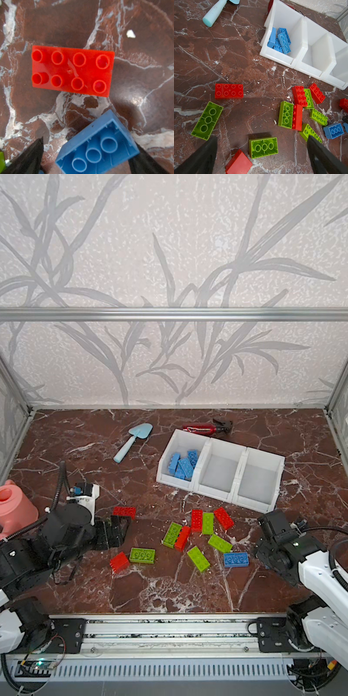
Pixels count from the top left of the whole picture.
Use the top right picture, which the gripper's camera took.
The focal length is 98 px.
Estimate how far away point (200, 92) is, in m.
0.226
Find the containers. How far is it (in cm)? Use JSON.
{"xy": [277, 59], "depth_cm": 29.9}
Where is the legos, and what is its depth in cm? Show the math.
Position in the image: (229, 90)
Edges: (215, 91), (243, 91)
Apparent span = 243 - 215 = 28 px
Physical span ≈ 6.3 cm
Distance = focal length * physical span / apparent span = 98 * 6.3 / 28 = 22.1 cm
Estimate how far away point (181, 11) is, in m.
0.268
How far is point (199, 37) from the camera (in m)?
0.265
